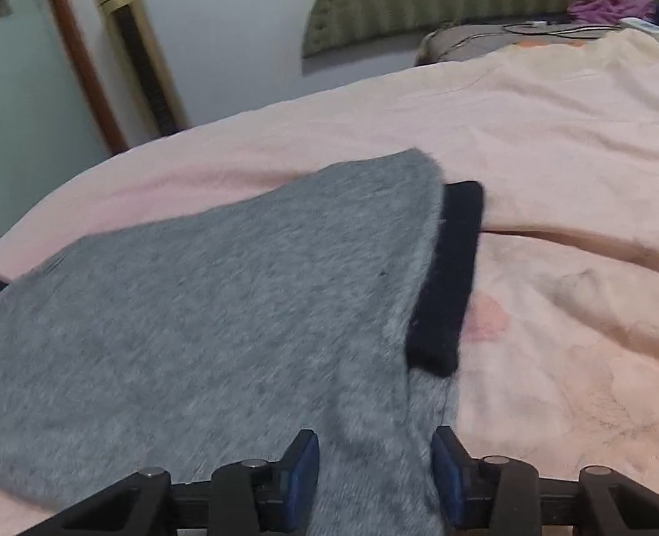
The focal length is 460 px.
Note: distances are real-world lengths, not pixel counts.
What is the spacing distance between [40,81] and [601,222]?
1.623 metres

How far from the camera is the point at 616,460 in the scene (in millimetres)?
120

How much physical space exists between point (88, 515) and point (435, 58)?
1.236m

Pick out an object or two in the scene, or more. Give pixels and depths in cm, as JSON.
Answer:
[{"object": "golden column", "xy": [137, 39], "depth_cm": 119.3}]

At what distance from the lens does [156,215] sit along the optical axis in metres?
0.451

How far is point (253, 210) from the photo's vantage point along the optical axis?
30.0 centimetres

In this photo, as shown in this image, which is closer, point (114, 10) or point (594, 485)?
point (594, 485)

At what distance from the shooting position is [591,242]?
0.206m

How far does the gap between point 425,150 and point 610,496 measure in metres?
0.331

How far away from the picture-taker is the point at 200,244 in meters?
0.284

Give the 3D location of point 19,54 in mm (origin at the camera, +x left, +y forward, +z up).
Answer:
(989, 1129, 711)

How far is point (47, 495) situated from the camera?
156mm

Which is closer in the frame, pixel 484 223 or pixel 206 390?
pixel 206 390

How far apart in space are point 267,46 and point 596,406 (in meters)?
1.519

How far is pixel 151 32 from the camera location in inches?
48.21

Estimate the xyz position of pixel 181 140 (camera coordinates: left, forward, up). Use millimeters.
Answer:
(240, 718, 211)

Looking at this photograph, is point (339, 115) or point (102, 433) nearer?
point (102, 433)

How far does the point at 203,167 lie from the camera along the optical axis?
503mm
